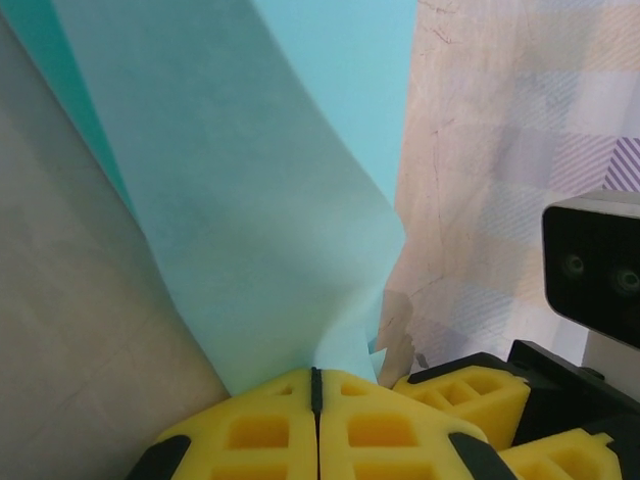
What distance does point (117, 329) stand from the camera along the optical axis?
5.6cm

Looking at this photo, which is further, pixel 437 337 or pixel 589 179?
pixel 589 179

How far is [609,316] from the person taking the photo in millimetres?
125

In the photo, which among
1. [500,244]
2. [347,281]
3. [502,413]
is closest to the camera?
[347,281]

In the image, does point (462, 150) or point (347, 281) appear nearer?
point (347, 281)

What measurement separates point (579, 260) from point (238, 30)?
0.126 m

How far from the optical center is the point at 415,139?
108mm

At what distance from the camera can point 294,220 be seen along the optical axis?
7.4 centimetres

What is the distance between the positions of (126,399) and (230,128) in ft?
0.146

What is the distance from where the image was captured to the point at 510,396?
127 millimetres

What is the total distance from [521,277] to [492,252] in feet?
0.282

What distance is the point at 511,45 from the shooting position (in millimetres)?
144

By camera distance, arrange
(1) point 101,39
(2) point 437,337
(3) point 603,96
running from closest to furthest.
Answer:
1. (1) point 101,39
2. (2) point 437,337
3. (3) point 603,96

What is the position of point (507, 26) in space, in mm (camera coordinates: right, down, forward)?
(64, -73, 137)

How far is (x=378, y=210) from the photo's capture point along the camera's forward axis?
9.3 cm

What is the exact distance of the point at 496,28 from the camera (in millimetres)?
131

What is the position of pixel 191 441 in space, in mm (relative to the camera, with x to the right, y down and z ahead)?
(-20, 32, 62)

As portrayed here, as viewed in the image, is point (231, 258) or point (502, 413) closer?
point (231, 258)

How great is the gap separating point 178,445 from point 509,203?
185 mm

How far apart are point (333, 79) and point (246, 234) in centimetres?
3.3

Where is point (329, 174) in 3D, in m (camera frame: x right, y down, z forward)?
(0.002, -0.013, 0.078)

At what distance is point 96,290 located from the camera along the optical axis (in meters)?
0.053

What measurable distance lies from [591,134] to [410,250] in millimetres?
308
